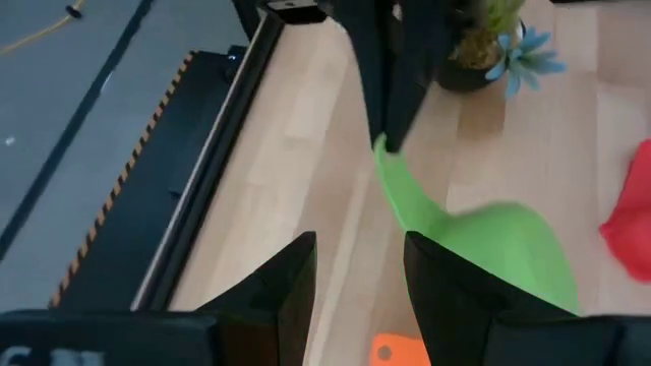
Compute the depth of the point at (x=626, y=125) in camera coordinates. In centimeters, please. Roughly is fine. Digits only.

35

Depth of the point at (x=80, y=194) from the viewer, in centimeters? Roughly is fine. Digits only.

136

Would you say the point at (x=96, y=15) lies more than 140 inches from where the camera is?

no

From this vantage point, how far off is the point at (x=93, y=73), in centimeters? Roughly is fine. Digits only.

161

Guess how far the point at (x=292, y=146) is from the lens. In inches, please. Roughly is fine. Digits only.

15

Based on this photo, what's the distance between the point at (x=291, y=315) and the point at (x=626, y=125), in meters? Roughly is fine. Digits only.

0.44

